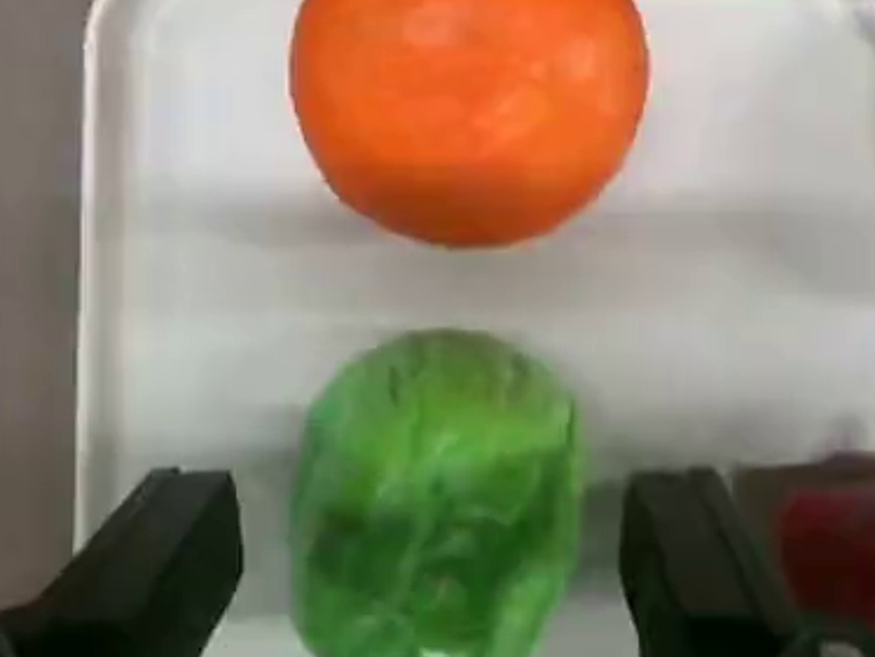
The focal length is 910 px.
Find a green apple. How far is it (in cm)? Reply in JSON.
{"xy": [438, 517], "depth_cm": 16.7}
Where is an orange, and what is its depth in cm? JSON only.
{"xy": [469, 61], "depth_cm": 15.9}
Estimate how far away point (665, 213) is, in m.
0.24
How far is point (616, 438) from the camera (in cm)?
23.8
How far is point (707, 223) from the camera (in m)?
0.24
